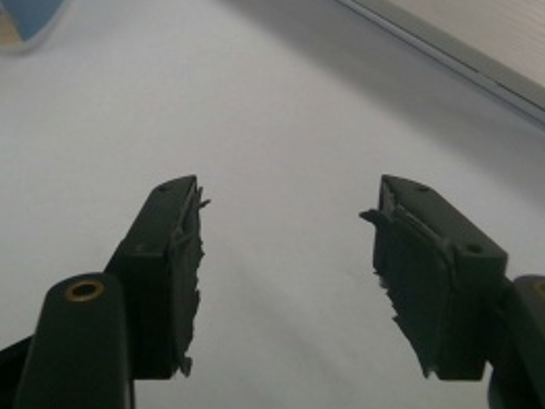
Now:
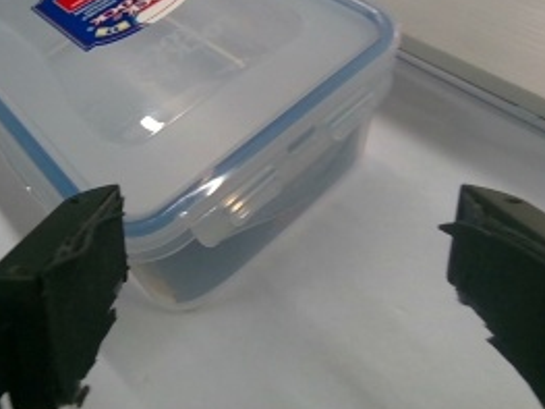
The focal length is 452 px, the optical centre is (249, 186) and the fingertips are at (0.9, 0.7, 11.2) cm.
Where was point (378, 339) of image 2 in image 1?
[324, 303]
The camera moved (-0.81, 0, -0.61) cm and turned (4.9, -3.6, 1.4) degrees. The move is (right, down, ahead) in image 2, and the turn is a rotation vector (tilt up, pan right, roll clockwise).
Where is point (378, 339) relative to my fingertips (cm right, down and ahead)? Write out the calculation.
In image 1: (324, 303)
Lens distortion: small
Corrected for the turn = (324, 303) rotated by (-4.9, 3.6, -1.4) degrees = (359, 345)
Disparity in x = 359 - 378 = -19 px
Pixels from centre = 359 - 249 = 110 px
Depth = (focal length * move right - pixels from centre * move ahead) / disparity = (452 * (-0.81) - 110 * (-0.61)) / (-19) = (-366.12 - (-67.1)) / (-19) = -299.02 / (-19) = 15.7 cm
Right of the camera = (x - centre x) * depth / focal length = (378 - 249) * 15.7 / 452 = 4.5 cm
Down from the camera = (y - centre y) * depth / focal length = (339 - 186) * 15.7 / 452 = 5.3 cm
From the fingertips = (right, down, depth) - fingertips = (4.5, 5.3, 15.7) - (0.9, 0.7, 11.2) = (3.6, 4.6, 4.5) cm
Between the fingers? no
